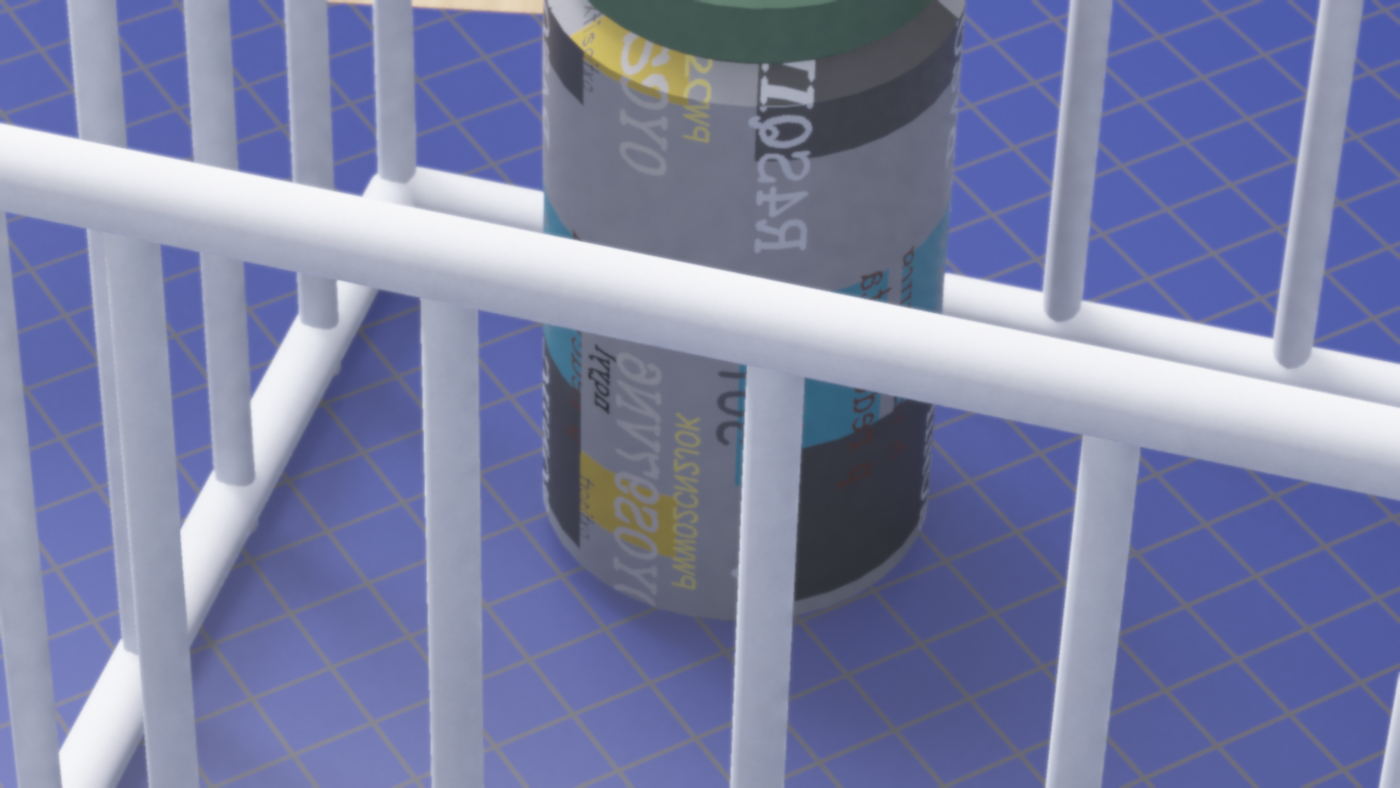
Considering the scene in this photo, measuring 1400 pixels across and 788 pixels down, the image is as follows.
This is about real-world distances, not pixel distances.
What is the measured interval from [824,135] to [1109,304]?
0.539 feet

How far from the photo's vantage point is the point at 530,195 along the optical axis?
91.7 centimetres

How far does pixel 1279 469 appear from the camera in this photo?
1.930ft

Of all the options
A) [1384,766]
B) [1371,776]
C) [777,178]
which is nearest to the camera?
[1384,766]

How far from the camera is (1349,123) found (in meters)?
0.962

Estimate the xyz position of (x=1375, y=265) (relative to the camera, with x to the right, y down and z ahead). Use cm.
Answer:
(13.6, -2.6, 92.8)

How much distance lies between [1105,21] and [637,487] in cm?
12.3

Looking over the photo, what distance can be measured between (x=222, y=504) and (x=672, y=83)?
0.140 m

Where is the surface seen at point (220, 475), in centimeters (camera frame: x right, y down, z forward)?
(-8.9, 1.5, 85.1)

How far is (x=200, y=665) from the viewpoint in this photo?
836 millimetres

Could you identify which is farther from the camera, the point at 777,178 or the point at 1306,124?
the point at 1306,124

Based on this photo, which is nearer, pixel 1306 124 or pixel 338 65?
pixel 1306 124

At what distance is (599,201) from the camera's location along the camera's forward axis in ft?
2.583

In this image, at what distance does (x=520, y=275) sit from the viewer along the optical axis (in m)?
0.605

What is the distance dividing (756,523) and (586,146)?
173mm

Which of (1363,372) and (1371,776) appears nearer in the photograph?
(1371,776)

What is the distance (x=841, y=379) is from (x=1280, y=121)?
1.250 feet

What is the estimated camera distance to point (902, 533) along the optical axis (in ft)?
2.779

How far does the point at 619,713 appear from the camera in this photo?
0.829 metres

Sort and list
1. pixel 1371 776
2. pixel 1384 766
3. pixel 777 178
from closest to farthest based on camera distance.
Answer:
1. pixel 1384 766
2. pixel 777 178
3. pixel 1371 776

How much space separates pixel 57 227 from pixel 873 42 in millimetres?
228

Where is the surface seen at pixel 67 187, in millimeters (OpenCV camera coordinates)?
(-85, -28, 617)

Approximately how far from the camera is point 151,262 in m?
0.626
